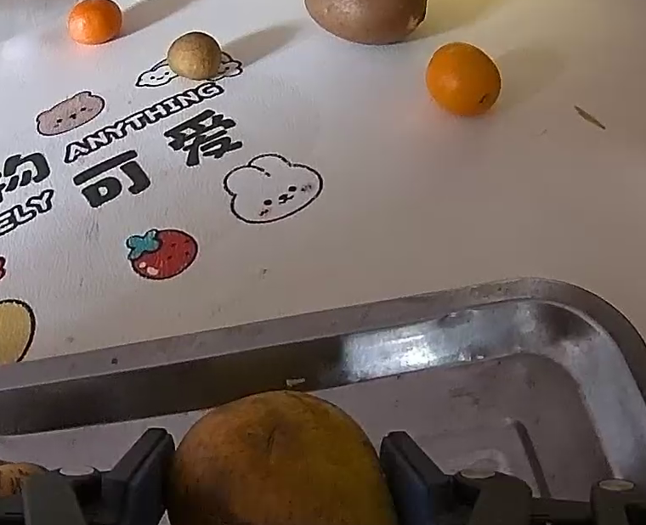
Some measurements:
**how far away is the spot at pixel x=275, y=49 from the camera in this shot
(A) 17 centimetres (B) 8 centimetres (C) 69 centimetres (D) 34 centimetres**
D

**distance camera the metal tray at x=636, y=353
(A) 9 centimetres (B) 18 centimetres**
B

**How far back from the lens is the mango at x=288, y=512?
(A) 10 centimetres (B) 5 centimetres**
A

**What distance separates the spot at pixel x=336, y=20 from the camera?
(A) 280 centimetres (B) 136 centimetres (C) 32 centimetres (D) 66 centimetres**
C

**What's the z-distance of the spot at pixel x=241, y=77 from the camera?
(A) 54 centimetres (B) 32 centimetres**
B

**Which one's nearer, the spot at pixel x=102, y=227 or the spot at pixel x=546, y=100?
(A) the spot at pixel x=102, y=227 (B) the spot at pixel x=546, y=100**
A

**Estimate how far from the lens the spot at pixel x=441, y=67 is.
(A) 28 centimetres (B) 49 centimetres**
A

**What's the 3D distance the mango at x=288, y=512 to the metal tray at x=636, y=353?
(A) 27 centimetres (B) 13 centimetres (C) 54 centimetres**
B

